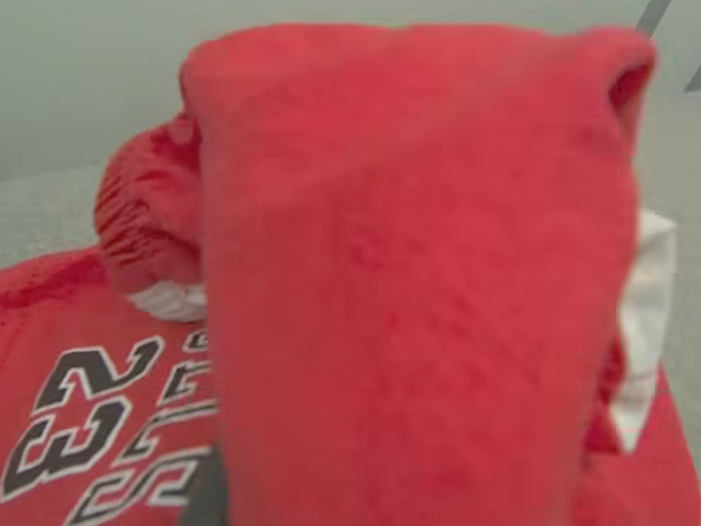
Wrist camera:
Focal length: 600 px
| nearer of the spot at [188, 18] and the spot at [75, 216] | the spot at [75, 216] |
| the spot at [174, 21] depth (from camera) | 20.8 in |
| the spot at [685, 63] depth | 40.0 in |
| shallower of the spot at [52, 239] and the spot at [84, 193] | the spot at [52, 239] |
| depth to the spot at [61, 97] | 20.2 in |
